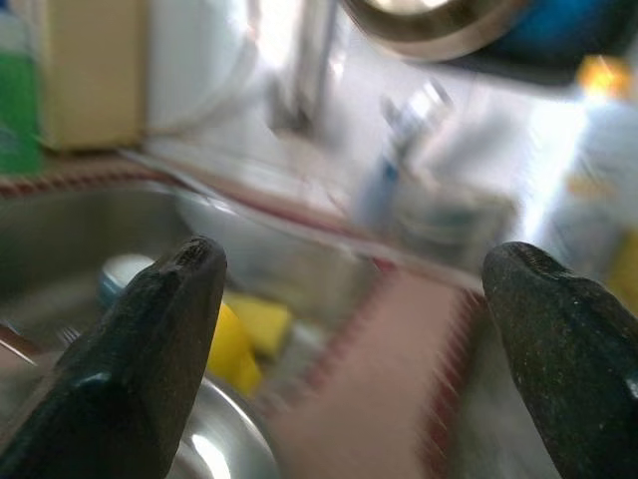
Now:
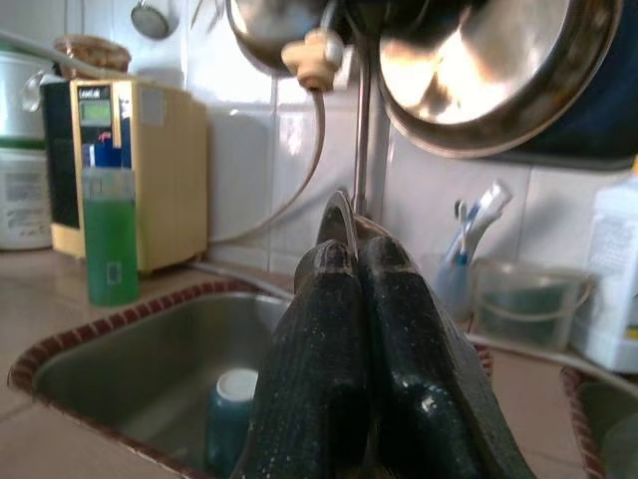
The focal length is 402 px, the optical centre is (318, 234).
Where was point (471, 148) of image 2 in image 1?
[420, 48]
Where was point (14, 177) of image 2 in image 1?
out of view
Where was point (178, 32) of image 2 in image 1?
out of view
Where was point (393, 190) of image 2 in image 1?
[336, 91]
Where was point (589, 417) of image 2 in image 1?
[477, 339]
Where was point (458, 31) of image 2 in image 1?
out of view
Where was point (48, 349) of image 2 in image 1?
out of view
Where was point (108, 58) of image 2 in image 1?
out of view
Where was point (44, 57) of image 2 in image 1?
out of view
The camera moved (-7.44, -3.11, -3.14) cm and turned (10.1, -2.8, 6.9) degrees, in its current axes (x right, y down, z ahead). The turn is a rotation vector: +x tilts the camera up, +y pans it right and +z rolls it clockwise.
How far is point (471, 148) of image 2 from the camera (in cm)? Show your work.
Same point in image 1: (420, 48)
Lens distortion: small
Without the rotation = (420, 48) rotated by (-10.1, 2.8, -6.9) degrees = (416, 115)
Shift in x = 416 − 471 = -55 px
Pixels from centre = 416 − 318 = 98 px
Depth = (focal length × move right − pixels from centre × move ahead) / shift = (402 × (-7.44) − 98 × (-3.14)) / (-55) = (-2990.88 − (-307.72)) / (-55) = -2683.16 / (-55) = 48.8 cm
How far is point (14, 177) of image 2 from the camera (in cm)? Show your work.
Same point in image 1: out of view, so can't triangulate
Depth ≈ 67.8 cm
